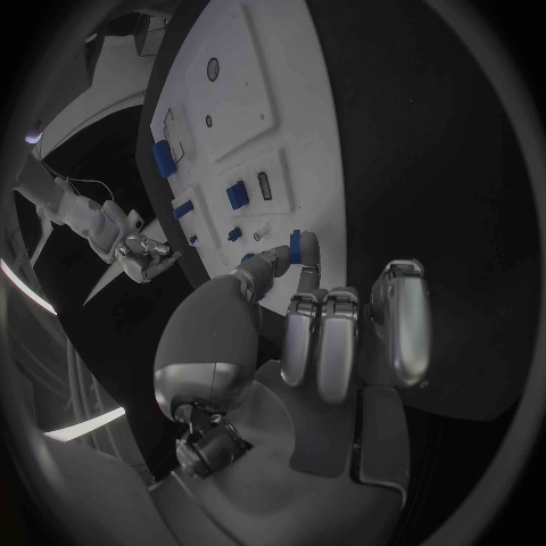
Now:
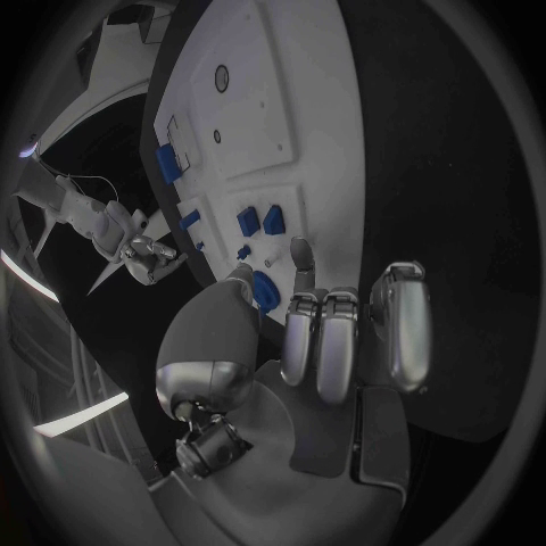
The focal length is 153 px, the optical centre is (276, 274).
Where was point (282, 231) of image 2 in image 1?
[268, 196]
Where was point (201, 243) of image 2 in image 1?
[195, 237]
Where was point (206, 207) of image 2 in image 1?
[199, 197]
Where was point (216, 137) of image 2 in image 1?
[208, 122]
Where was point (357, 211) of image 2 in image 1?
[335, 161]
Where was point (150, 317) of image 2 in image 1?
[146, 327]
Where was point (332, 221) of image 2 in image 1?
[314, 177]
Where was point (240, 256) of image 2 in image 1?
[231, 237]
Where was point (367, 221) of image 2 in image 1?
[347, 171]
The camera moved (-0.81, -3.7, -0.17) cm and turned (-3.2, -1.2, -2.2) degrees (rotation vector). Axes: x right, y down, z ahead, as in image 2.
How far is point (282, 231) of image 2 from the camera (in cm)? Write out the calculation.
Same point in image 1: (268, 196)
Lens distortion: too large to triangulate
Estimated depth ≈ 14.1 cm
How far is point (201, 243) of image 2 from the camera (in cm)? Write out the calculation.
Same point in image 1: (195, 237)
Lens distortion: too large to triangulate
Estimated depth ≈ 30.0 cm
